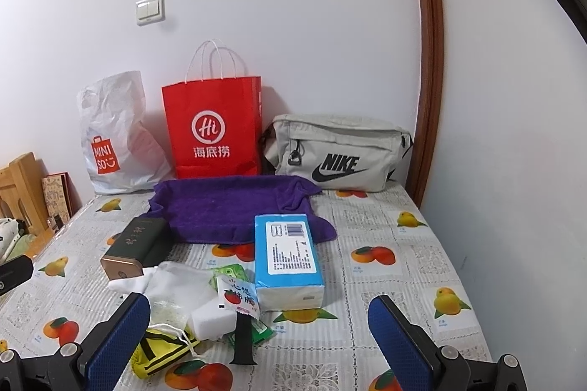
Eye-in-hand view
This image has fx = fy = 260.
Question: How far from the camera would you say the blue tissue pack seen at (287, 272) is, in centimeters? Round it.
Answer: 33cm

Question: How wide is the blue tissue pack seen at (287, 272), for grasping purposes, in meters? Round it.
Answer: 0.09m

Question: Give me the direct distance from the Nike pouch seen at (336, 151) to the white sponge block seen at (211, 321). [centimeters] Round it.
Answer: 48cm

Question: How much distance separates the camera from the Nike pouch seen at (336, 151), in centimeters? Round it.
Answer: 58cm

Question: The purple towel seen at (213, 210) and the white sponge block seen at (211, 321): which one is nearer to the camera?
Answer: the white sponge block

